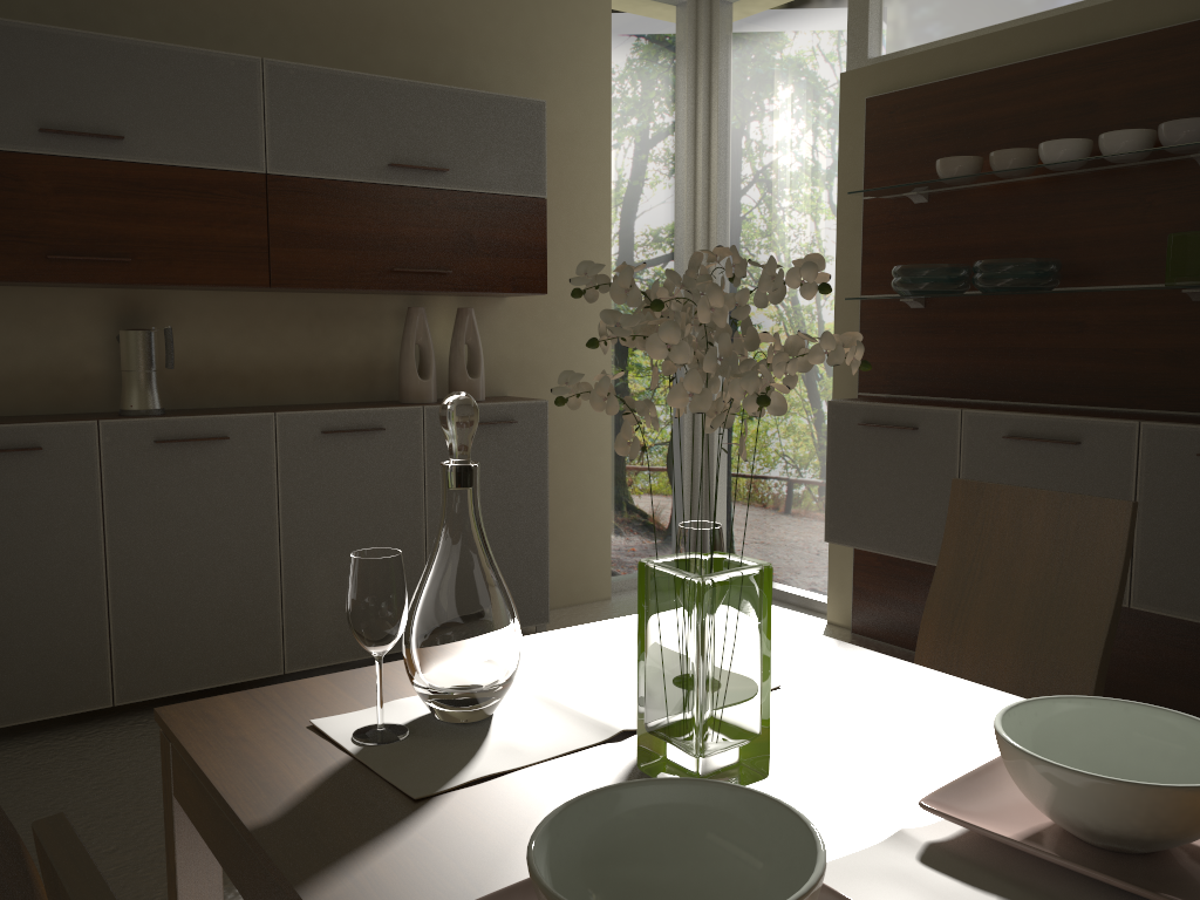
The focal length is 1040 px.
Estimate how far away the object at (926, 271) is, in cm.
386.6
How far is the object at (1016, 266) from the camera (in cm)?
358.6
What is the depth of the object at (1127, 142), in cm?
327.2
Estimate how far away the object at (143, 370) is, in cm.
361.3
